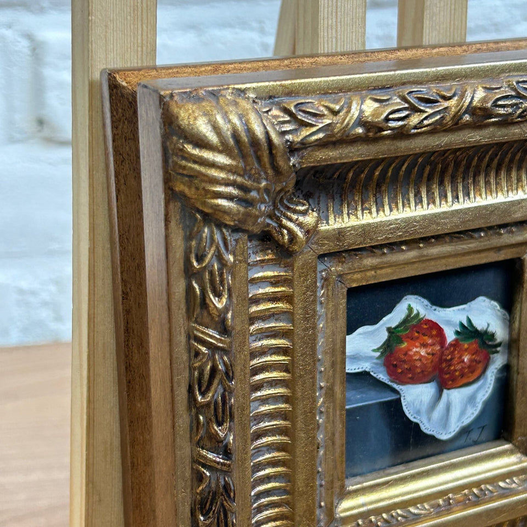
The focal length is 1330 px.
Query: The frame corner ornament — how long is it (cm)? Tell me briefly.
Result: 6.2 centimeters or so.
Query: What's the grasp width for the miniature still life painting (cm)? Tell me briefly.
Result: About 6.6 centimeters across.
Query: How much is the distance from the frame corner ornament at 234,166 to the miniature still life painting at 426,365 (cm)? Answer in a sentence.
Result: I get 12.1 centimeters.
Query: From the camera, how far is the frame corner ornament (cm)? Answer in a sentence.
Result: It's about 41.7 centimeters away.
Query: Depth estimate for the miniature still life painting, please. In cm, please. Tell me briefly.
Result: Roughly 48.9 centimeters.
